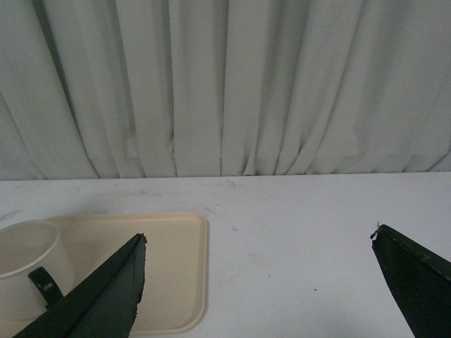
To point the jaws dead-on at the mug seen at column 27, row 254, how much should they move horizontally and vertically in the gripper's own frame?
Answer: To line the gripper up with the mug seen at column 27, row 254 in its own frame, it should move 0.287 metres to the left and 0.226 metres down.
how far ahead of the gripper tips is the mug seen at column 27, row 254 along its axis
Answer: 0.203 metres more.
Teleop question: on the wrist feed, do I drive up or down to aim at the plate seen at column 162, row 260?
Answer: Head down to aim at the plate seen at column 162, row 260.
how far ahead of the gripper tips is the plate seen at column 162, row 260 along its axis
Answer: Around 0.229 metres to go.
